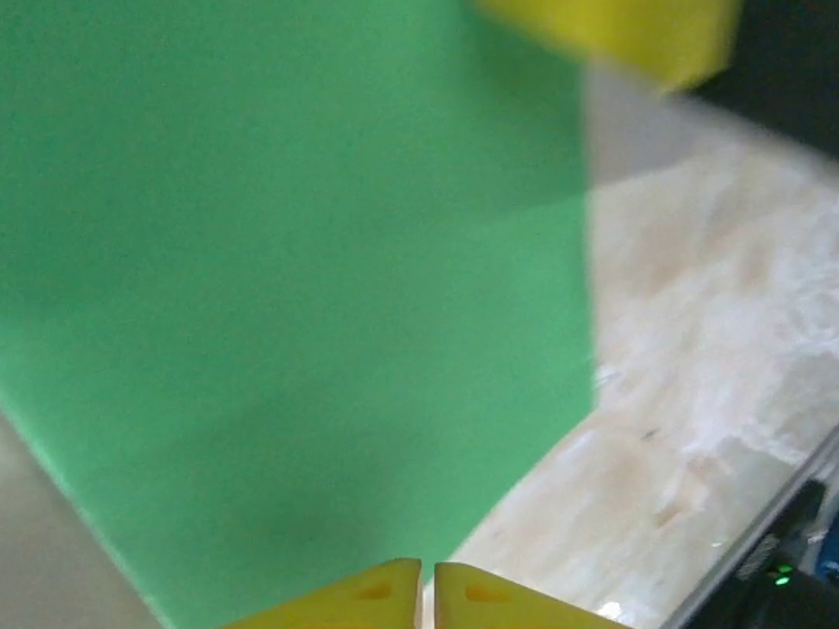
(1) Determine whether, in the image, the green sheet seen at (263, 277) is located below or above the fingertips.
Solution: Above.
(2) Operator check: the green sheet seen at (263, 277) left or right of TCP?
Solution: Left.
